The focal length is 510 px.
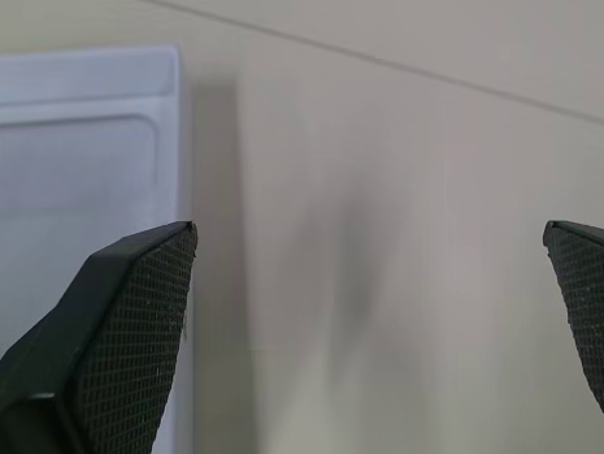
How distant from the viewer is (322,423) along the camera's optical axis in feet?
0.513

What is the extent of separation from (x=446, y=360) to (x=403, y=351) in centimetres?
1.4

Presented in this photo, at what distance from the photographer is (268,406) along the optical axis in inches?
6.23

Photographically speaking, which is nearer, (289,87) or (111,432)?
(111,432)

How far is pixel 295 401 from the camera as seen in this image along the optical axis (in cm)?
15.9

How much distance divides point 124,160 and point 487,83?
0.543 feet

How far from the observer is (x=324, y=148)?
21.2 cm

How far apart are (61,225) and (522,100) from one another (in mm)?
201

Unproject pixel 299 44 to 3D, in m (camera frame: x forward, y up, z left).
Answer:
(0.243, 0.088, 0.001)

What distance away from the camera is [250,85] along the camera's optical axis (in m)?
0.229

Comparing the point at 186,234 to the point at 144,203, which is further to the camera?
the point at 144,203

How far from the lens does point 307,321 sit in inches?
6.78

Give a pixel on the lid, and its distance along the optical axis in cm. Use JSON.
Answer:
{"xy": [37, 191], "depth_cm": 20.0}

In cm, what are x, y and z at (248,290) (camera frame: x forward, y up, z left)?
(17.8, -2.2, 1.8)

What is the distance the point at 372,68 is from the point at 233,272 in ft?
0.394

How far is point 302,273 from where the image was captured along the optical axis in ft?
0.596

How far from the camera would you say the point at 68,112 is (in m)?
0.213

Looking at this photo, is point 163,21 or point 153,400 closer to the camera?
point 153,400
